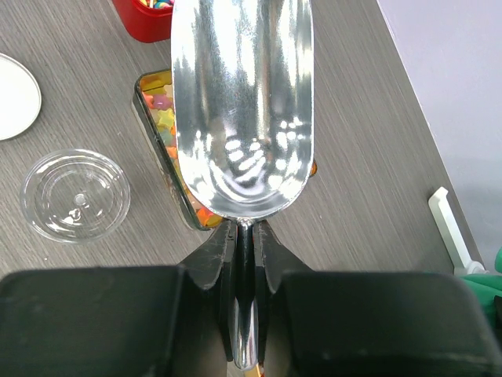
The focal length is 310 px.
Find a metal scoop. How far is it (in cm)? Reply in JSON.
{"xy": [243, 53], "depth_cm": 11.1}
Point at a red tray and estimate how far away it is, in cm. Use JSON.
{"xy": [147, 23], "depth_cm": 32.3}
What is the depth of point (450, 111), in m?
0.553
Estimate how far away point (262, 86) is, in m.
0.121
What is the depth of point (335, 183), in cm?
46.8
